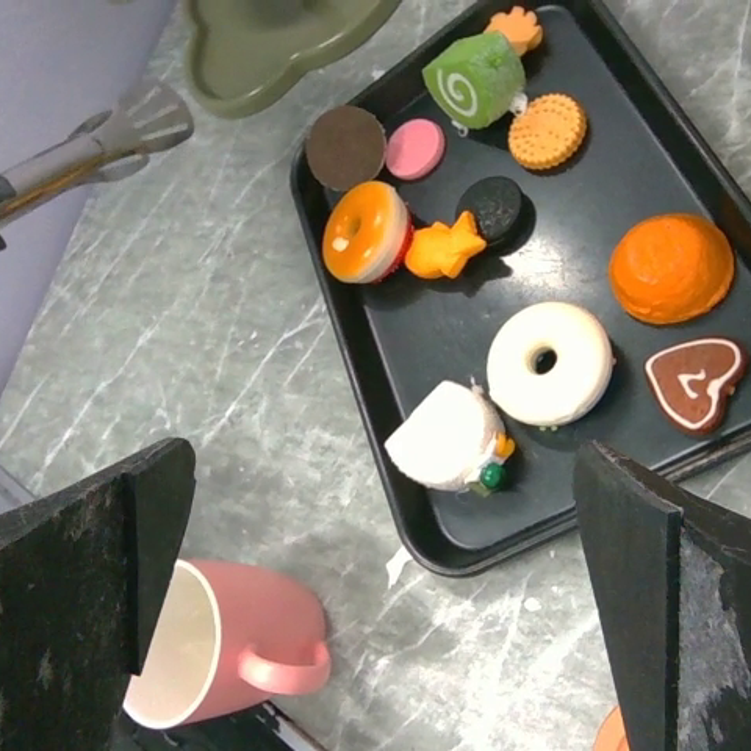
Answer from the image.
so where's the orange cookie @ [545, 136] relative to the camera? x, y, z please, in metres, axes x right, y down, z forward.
(0.084, -0.144, 0.414)
